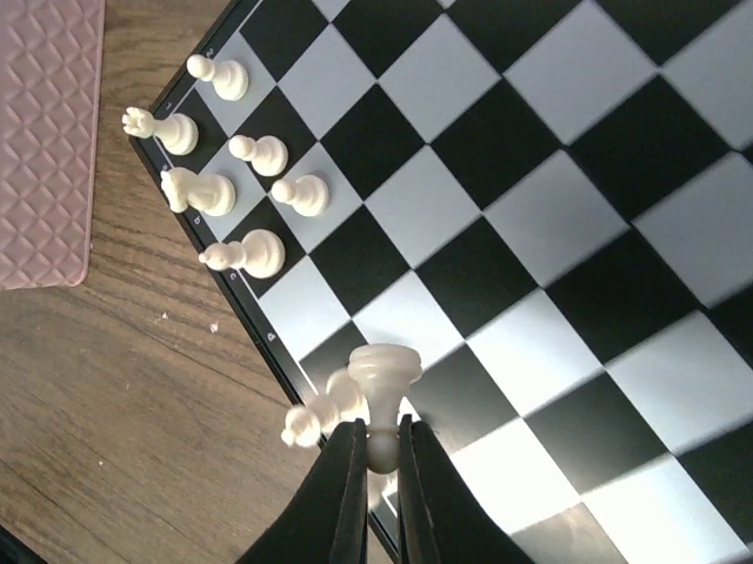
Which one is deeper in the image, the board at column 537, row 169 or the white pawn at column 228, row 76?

The white pawn

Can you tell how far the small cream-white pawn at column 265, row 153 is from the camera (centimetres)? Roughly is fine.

About 18 centimetres

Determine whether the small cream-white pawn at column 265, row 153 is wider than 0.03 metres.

Nope

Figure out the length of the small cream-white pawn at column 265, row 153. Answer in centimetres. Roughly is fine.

About 2 centimetres

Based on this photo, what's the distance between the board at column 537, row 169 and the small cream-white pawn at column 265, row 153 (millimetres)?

About 100 millimetres

